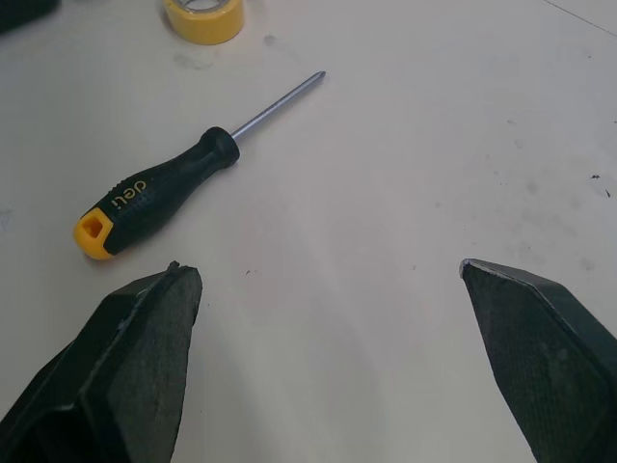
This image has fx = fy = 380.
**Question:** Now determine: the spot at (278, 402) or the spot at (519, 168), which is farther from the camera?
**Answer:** the spot at (519, 168)

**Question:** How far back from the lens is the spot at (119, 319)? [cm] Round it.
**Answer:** 6 cm

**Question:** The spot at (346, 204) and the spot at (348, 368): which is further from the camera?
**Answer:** the spot at (346, 204)

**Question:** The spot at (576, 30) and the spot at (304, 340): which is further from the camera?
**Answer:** the spot at (576, 30)

